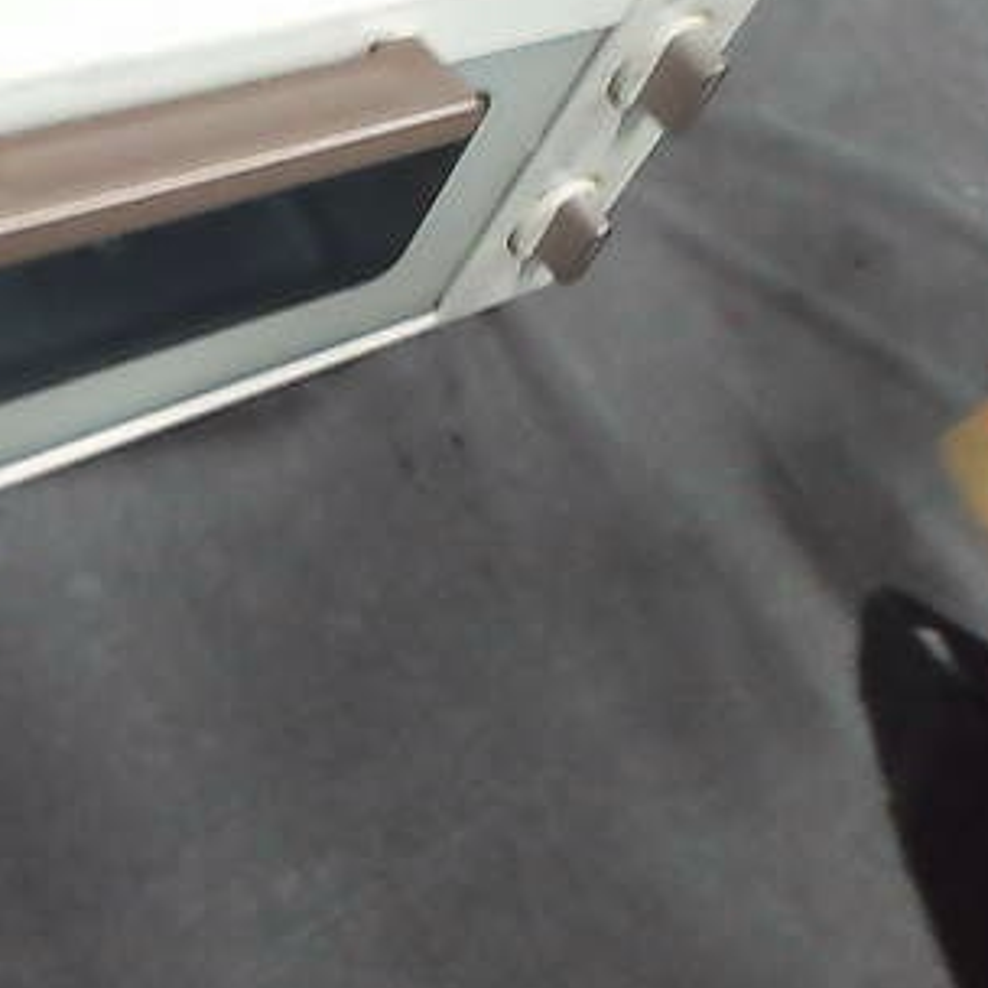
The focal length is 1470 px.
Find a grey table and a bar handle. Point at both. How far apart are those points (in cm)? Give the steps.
Grey table: pixel (622, 645), depth ≈ 49.5 cm
Bar handle: pixel (173, 151), depth ≈ 29.3 cm
Gap in the image plane ≈ 19.1 cm
Depth gap = 49.5 - 29.3 = 20.2 cm
Total distance = √(gap in the image plane² + depth gap²) = √(19.1² + 20.2²) = 27.8 cm
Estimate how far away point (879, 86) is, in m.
0.763
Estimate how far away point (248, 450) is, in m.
0.489
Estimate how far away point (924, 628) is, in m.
0.110
